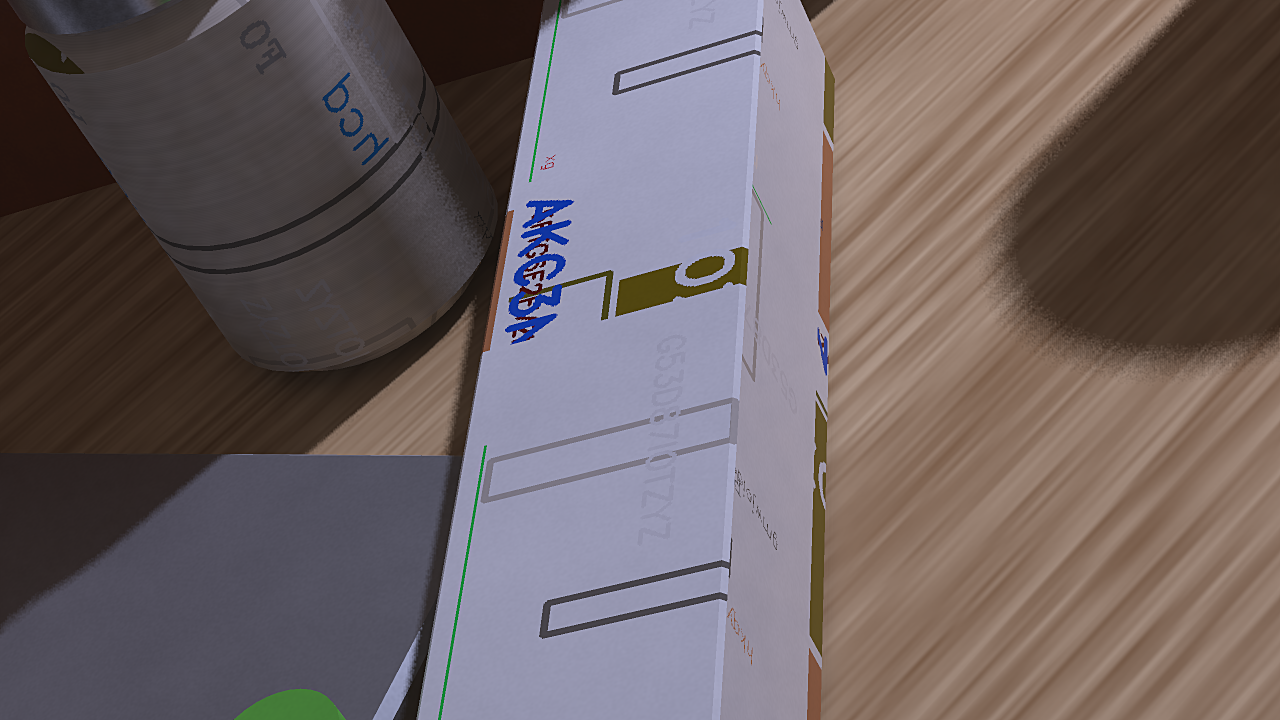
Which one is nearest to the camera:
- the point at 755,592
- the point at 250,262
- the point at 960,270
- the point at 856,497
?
the point at 755,592

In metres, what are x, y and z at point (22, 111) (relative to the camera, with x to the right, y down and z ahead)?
(-0.141, -0.057, 0.555)

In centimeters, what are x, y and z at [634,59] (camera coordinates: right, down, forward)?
(-0.1, -5.4, 44.1)

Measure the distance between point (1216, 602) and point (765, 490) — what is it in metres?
0.07

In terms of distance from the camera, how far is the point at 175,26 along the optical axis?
42.1 centimetres

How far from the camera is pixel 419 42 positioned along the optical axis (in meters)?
0.53

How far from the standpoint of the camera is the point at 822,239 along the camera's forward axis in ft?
1.43

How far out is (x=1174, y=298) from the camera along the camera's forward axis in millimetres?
397

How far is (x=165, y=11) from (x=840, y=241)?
12.7 centimetres

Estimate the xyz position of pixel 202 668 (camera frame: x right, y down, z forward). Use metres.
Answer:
(-0.073, 0.052, 0.409)

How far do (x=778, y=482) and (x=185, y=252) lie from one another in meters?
0.14

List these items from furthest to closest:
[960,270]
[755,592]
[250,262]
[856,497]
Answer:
1. [250,262]
2. [960,270]
3. [856,497]
4. [755,592]

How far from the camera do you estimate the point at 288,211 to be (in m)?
0.44

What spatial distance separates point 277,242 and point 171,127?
0.100ft

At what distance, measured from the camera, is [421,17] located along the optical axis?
52.8 cm

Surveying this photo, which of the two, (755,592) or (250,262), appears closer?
(755,592)

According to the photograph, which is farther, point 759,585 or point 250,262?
point 250,262

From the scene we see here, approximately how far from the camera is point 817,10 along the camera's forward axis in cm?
50.1

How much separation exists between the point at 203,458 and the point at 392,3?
12.4 centimetres

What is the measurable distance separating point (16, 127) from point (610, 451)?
247 mm

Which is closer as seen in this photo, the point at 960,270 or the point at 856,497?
the point at 856,497

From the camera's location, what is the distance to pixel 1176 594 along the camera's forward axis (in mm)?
353

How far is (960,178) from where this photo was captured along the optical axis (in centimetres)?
44.2
